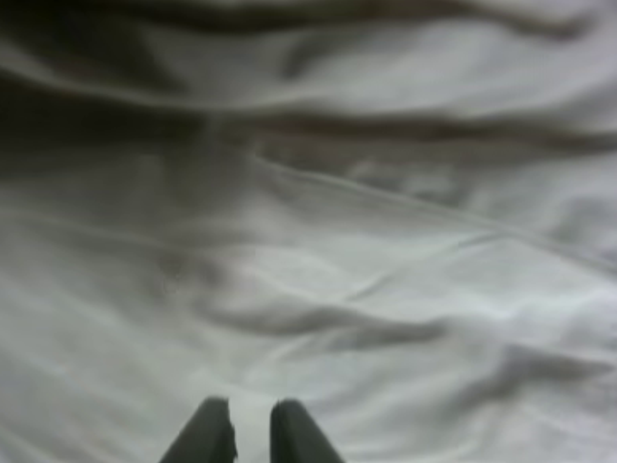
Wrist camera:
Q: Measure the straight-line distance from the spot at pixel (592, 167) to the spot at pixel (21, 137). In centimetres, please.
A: 12.8 cm
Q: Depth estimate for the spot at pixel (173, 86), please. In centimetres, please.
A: 10.9 cm
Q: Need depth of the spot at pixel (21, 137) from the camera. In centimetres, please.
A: 11.4 cm
